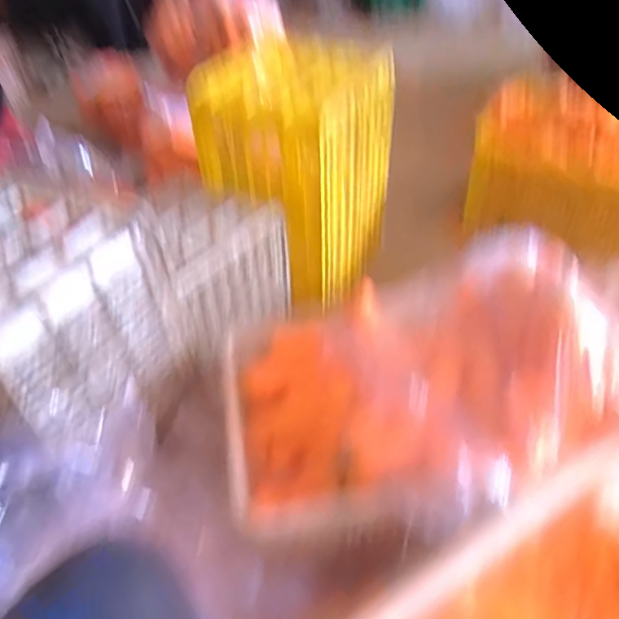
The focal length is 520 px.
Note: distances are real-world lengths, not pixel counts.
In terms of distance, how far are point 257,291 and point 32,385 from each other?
1.703 ft

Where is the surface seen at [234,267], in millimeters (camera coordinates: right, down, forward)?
(-140, -78, 965)

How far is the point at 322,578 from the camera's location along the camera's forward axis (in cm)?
67.5

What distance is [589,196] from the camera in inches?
50.12

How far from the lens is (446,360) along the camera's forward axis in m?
0.745

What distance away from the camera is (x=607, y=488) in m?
0.652

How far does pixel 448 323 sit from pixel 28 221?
0.611m

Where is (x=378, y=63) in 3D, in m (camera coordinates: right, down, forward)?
(0.139, -0.499, 1.051)

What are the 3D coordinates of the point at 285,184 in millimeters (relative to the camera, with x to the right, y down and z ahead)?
(-50, -263, 1089)

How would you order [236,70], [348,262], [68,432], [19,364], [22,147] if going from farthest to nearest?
[22,147] > [348,262] > [236,70] > [68,432] > [19,364]

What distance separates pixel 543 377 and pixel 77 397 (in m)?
0.597

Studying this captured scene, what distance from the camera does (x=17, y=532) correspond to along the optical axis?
637 millimetres

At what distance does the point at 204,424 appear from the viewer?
0.895 meters

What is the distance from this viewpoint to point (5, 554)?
0.631m

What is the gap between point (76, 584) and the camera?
386 mm

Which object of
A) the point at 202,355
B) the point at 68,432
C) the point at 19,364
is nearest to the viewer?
the point at 19,364

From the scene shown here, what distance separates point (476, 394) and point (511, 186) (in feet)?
2.793

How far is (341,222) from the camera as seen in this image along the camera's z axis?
3.935 ft

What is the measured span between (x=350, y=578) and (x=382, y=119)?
37.21 inches

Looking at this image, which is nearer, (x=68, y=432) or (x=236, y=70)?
(x=68, y=432)

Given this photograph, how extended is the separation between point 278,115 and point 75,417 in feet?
2.148

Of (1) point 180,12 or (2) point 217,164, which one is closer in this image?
(2) point 217,164

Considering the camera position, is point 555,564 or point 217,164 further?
point 217,164
